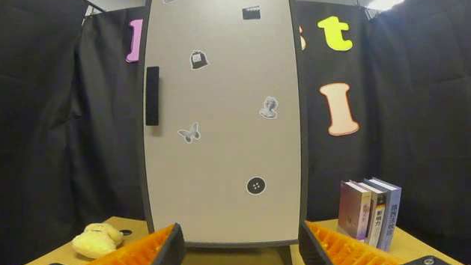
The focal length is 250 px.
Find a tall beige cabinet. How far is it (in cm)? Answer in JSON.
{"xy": [222, 106], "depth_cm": 50.9}
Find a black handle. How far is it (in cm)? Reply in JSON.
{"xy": [152, 96], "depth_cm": 49.4}
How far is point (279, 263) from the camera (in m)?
0.542
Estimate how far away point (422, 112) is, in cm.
88.9
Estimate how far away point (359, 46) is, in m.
1.225
